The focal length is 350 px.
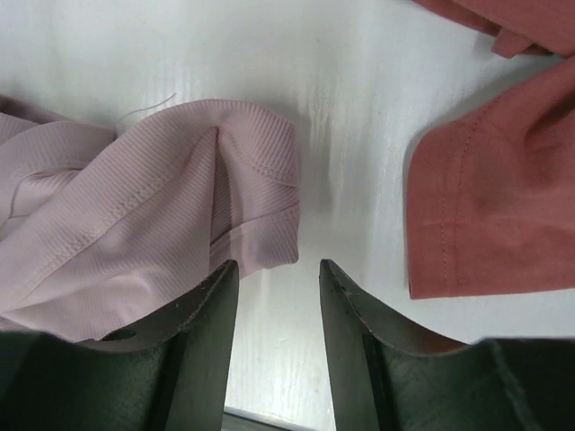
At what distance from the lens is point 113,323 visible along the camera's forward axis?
6.19 inches

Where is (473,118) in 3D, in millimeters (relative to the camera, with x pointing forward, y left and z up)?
(125, -67, 36)

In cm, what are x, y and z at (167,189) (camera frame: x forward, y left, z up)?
(14.0, 4.8, 1.1)

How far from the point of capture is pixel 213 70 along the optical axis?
15.8cm

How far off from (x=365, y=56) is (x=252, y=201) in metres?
0.075

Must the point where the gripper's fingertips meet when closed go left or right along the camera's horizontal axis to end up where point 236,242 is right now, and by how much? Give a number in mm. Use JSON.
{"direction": "left", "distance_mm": 19}

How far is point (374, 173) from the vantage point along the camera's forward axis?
0.155 metres

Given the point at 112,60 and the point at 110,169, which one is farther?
the point at 112,60

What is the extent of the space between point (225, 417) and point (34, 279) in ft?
0.458

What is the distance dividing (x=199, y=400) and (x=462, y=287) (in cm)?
12.4

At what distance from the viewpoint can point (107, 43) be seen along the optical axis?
0.545ft

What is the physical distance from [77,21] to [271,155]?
0.397 ft

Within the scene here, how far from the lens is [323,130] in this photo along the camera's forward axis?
155 millimetres

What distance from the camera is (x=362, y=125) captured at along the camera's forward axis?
5.91 inches

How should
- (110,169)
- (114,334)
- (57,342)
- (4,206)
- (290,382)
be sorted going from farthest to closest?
(290,382), (4,206), (110,169), (114,334), (57,342)

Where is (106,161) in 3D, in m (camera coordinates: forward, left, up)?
(0.134, 0.069, 0.022)

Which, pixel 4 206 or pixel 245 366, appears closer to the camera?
pixel 4 206

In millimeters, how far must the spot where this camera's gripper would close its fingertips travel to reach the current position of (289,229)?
16

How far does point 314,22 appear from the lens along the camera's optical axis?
0.143m

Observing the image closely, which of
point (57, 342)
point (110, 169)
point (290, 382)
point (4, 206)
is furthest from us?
point (290, 382)

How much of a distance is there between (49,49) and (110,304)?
5.15 inches

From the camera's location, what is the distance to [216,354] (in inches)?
3.77

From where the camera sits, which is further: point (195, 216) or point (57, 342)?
point (195, 216)

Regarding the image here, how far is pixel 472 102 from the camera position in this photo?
0.138 m

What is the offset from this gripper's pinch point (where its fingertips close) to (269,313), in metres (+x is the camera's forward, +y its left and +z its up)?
(0.039, 0.006, -0.031)

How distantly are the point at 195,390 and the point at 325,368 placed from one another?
0.131 m

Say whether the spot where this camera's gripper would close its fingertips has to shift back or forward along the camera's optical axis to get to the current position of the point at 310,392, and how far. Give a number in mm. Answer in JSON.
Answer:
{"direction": "forward", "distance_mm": 48}
